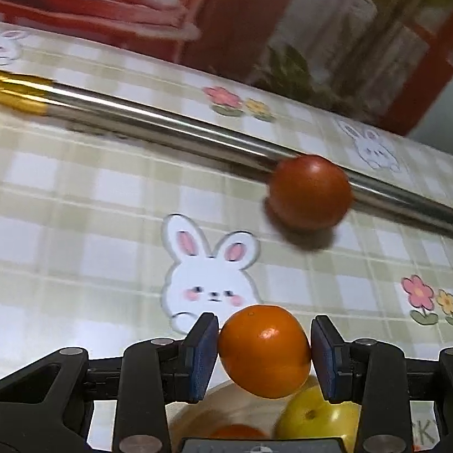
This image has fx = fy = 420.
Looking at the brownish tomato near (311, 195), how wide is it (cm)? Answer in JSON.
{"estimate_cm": 6.4}
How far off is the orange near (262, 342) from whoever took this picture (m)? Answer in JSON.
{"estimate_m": 0.133}
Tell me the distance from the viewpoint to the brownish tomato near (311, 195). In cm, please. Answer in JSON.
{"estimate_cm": 29.9}
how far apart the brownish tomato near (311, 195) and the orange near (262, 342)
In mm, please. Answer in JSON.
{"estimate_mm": 180}
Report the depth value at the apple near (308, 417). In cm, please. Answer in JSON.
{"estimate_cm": 19.4}
